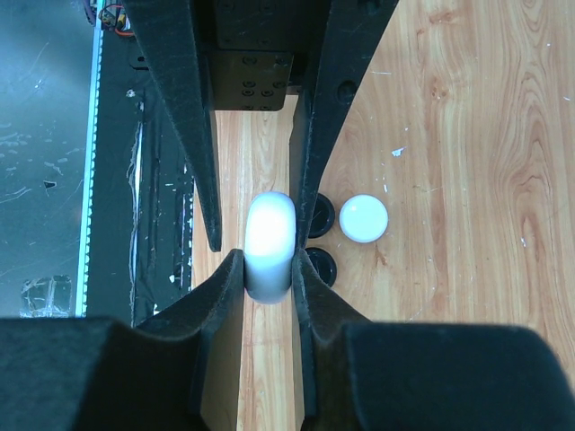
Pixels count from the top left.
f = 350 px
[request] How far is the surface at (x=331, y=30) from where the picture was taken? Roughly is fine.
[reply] 12 centimeters
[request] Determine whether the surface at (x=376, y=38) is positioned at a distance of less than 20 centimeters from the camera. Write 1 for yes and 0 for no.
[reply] 1
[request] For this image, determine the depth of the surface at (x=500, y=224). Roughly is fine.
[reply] 36 centimeters
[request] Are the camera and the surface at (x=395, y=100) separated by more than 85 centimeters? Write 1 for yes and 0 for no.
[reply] 0
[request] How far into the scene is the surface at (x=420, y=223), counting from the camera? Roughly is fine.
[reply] 37 centimeters
